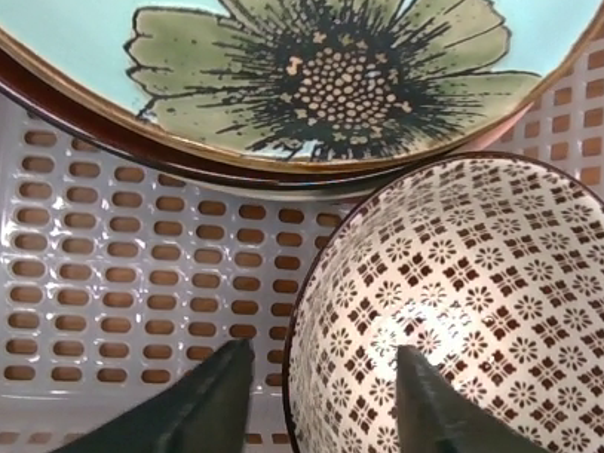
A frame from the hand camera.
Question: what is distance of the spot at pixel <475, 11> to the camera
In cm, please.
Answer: 15.8

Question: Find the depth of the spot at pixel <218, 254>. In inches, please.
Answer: 9.1

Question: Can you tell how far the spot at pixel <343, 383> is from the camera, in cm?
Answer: 19.1

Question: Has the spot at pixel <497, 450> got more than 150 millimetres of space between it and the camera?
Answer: Nope.

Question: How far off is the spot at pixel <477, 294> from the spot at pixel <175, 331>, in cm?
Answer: 11.5

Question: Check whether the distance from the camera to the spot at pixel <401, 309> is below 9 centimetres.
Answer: Nope.

